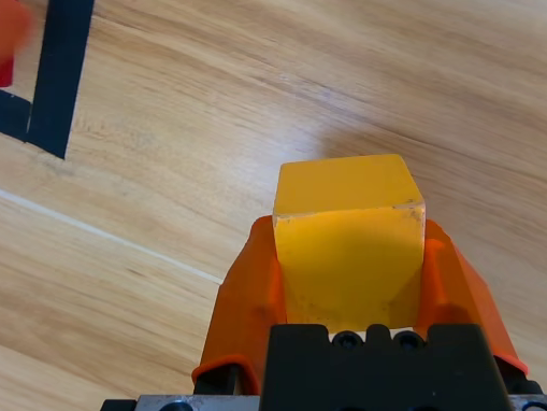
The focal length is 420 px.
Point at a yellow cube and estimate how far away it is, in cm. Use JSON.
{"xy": [349, 213], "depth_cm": 11.0}
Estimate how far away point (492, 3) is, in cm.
16.0
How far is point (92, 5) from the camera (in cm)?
17.6
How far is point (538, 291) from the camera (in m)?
0.190
